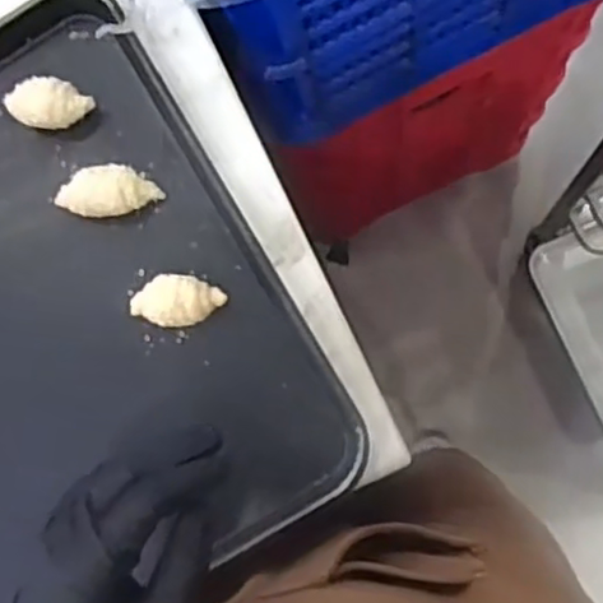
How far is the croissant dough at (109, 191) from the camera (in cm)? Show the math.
Opposite edges: (53, 203), (161, 189)
Physical span: about 7.5 cm
Span in the image = sqrt((161 - 53)^2 + (203 - 189)^2) = 109 px
Focal length: about 850 px
Depth = focal length * physical span / span in the image = 850 * 7.5 / 109 = 58.5 cm
